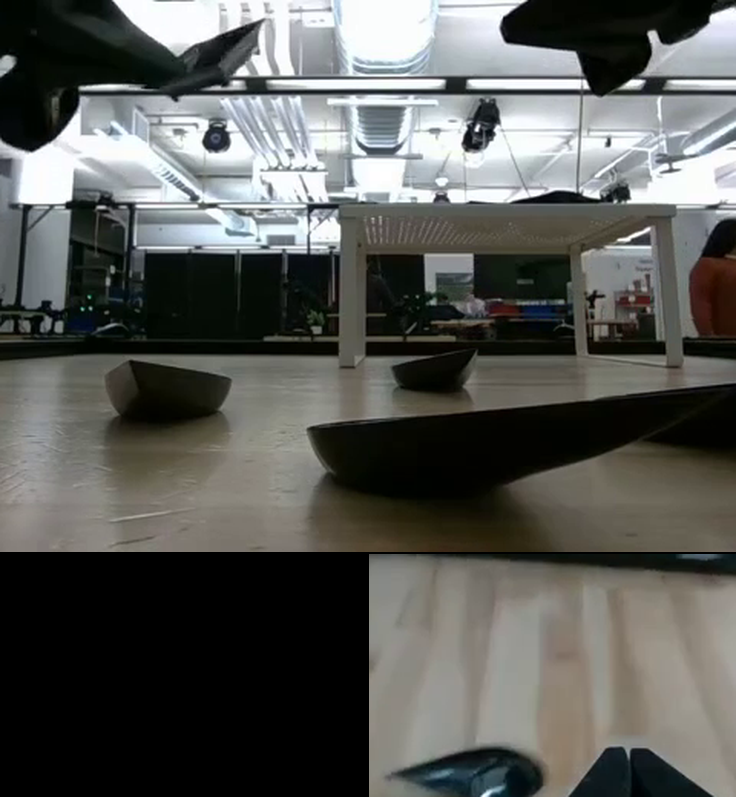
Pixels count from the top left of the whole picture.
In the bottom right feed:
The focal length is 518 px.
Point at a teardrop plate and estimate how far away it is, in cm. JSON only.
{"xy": [470, 778], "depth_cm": 32.4}
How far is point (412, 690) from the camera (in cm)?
40.4
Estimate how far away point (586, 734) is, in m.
0.39
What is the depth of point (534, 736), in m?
0.38
